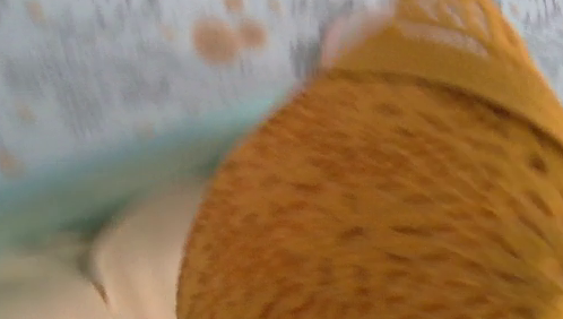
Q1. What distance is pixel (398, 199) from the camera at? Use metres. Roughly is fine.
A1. Depth: 0.07 metres.

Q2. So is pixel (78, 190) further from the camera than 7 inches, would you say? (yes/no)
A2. Yes

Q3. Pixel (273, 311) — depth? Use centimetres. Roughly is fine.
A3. The depth is 7 centimetres.

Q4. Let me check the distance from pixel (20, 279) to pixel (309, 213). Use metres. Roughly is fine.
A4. 0.21 metres

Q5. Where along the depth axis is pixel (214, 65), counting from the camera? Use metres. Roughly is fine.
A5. Around 0.44 metres.

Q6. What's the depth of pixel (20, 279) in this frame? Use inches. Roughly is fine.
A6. It's roughly 9 inches from the lens.

